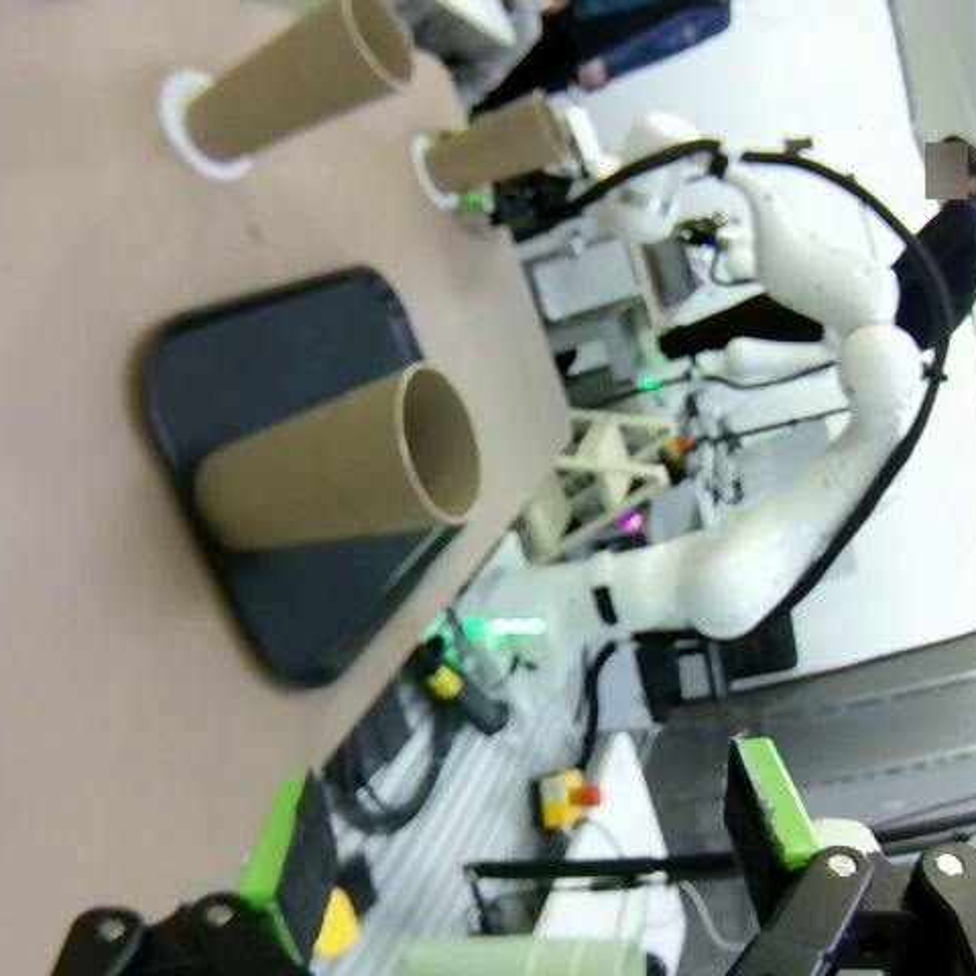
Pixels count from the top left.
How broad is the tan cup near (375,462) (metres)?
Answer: 0.073 metres
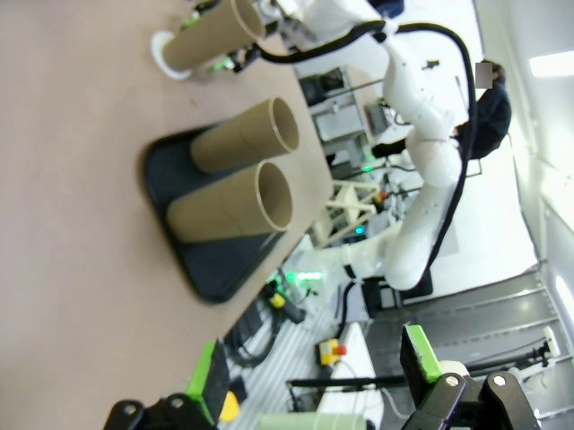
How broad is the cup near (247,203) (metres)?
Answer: 0.071 metres
